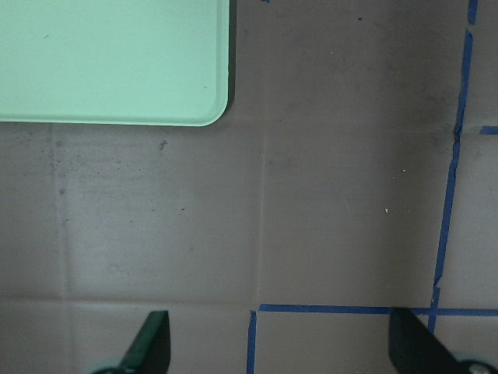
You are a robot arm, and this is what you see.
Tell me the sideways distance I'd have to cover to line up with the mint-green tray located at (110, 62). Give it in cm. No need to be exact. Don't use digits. Left seventeen centimetres.
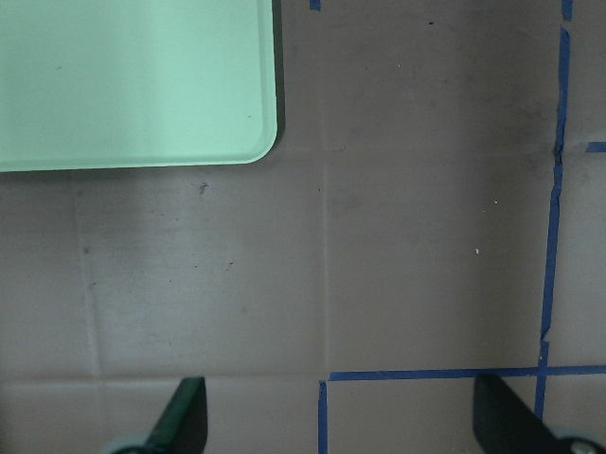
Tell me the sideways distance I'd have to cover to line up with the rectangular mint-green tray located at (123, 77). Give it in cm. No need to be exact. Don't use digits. Left nineteen centimetres.
